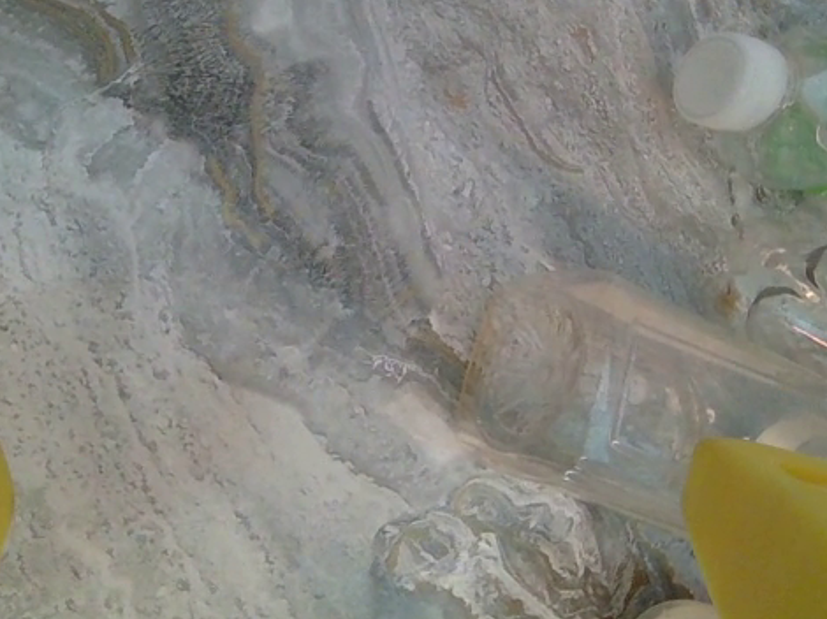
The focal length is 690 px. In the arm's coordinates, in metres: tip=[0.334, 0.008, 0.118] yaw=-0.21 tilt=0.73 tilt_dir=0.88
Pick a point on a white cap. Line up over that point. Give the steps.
White cap: pixel (732, 78)
Going straight down, the gripper lands at: (199, 413)
Offset right in the picture ≈ 0.162 m
Offset up in the picture ≈ 0.104 m
Picture right, in the arm's axes = (cos(yaw), sin(yaw)) = (cos(-0.21), sin(-0.21)) = (0.978, -0.208)
Picture up, in the arm's axes = (-sin(yaw), cos(yaw)) = (0.208, 0.978)
Move = offset right × picture right + offset up × picture up = 0.162 × (0.978, -0.208) + 0.104 × (0.208, 0.978) = (0.180, 0.068) m
New position = tip + move = (0.334, 0.008) + (0.180, 0.068) = (0.514, 0.076) m
Distance to move = √(0.180² + 0.068²) = 0.192 m
Lined up already (within 0.02 m)? 0.192 ≥ 0.02, so no
